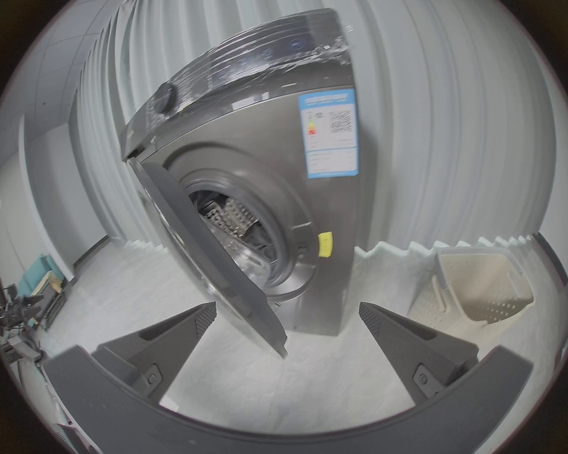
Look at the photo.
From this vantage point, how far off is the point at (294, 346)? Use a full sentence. The depth of the point at (294, 346) is 50.6 cm.
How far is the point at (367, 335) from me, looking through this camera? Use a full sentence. Along the camera's viewing axis, the point at (367, 335) is 47.6 cm out.
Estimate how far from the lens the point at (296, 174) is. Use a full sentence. The camera's distance to the point at (296, 174) comes out to 21.7 cm.
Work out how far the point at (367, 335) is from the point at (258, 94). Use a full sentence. The distance separating the point at (367, 335) and the point at (258, 94) is roughly 76.7 cm.
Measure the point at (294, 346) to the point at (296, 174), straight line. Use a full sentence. The point at (296, 174) lies at a distance from the point at (294, 346) of about 61.6 cm.
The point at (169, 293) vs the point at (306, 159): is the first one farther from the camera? Yes.
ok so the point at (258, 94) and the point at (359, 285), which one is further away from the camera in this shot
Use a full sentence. Of the pair the point at (258, 94) and the point at (359, 285), the one farther out is the point at (359, 285).
